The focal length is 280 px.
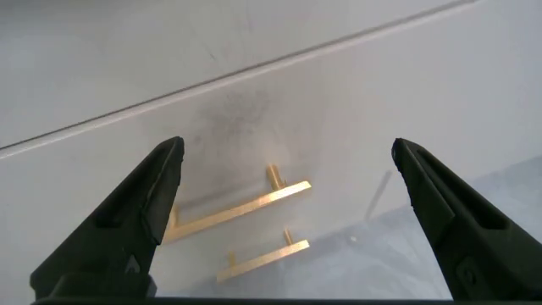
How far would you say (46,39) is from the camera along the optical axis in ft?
0.465

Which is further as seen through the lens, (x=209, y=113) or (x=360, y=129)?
(x=360, y=129)

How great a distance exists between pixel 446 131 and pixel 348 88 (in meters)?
0.235

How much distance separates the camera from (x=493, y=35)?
0.272 meters

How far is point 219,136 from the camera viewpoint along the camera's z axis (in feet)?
0.812

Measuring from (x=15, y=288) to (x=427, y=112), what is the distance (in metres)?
0.554

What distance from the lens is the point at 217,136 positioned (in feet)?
0.808

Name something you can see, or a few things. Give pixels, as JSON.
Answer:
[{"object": "handle", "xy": [237, 210]}]

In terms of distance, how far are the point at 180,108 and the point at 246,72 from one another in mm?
56

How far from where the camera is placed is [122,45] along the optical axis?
157 mm

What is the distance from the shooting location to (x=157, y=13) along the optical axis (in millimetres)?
151

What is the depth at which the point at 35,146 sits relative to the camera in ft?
0.618

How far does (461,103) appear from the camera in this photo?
356 mm

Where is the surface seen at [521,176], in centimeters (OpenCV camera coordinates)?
(64.2, 6.4, 69.6)

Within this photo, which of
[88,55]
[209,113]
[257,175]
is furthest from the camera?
[257,175]

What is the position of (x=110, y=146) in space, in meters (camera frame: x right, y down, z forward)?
(-0.120, -0.004, 0.211)

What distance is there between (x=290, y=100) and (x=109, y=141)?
0.481 feet

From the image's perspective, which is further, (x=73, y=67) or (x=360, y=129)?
(x=360, y=129)
